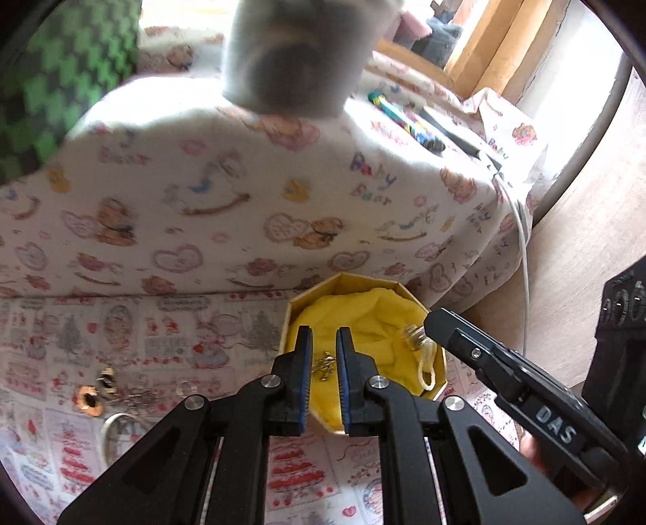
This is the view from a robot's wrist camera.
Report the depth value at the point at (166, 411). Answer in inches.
5 in
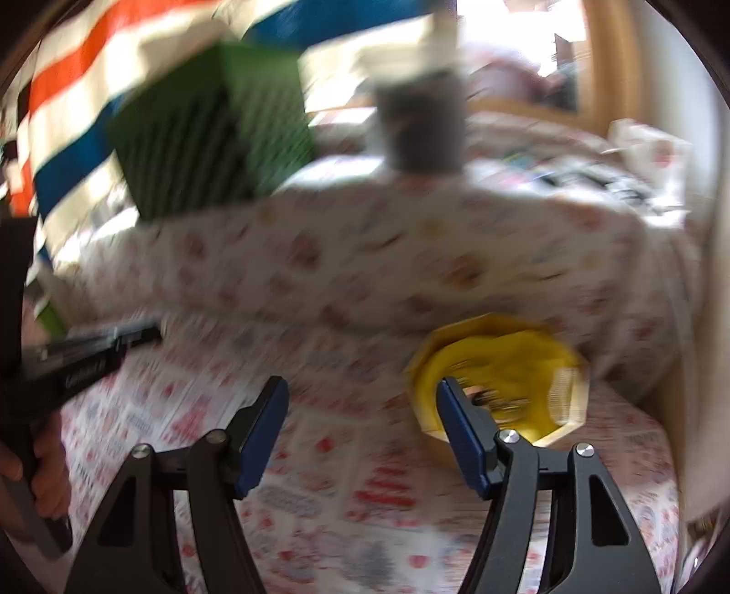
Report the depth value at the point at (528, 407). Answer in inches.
6 in
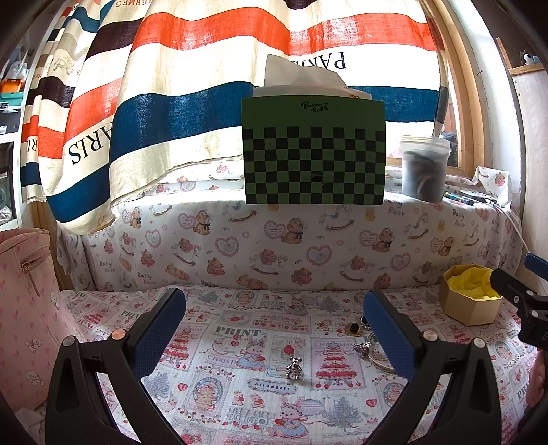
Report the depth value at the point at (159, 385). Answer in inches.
5 in
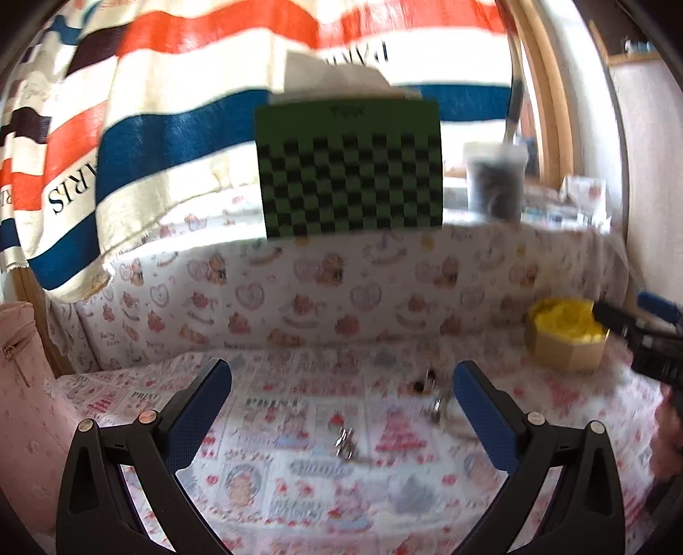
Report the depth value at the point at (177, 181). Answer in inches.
9 in
